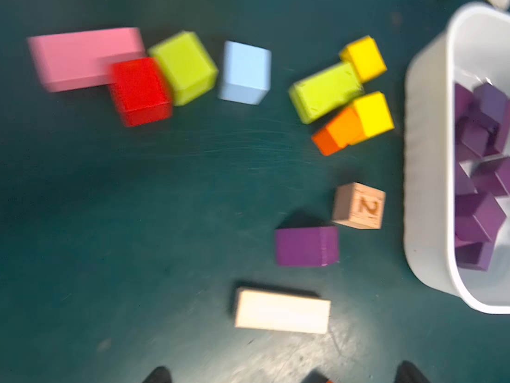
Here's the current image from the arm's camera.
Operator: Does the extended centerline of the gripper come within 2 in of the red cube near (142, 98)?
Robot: no
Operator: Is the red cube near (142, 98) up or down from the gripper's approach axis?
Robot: up
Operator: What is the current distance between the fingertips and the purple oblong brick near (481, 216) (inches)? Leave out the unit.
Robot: 9.6
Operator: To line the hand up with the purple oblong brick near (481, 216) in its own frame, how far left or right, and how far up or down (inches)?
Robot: 6.7 right, 1.8 down
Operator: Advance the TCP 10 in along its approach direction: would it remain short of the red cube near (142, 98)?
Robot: no
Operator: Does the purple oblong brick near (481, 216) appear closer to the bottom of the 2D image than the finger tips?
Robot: no
